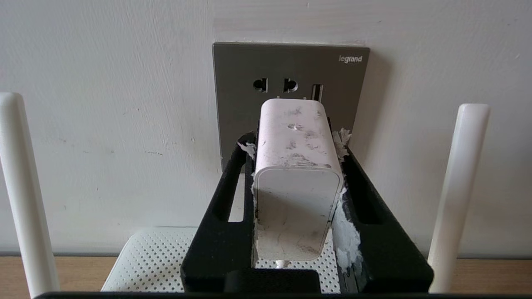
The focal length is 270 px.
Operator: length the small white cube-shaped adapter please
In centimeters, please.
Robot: 6.7
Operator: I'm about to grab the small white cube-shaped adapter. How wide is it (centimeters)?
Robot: 2.9
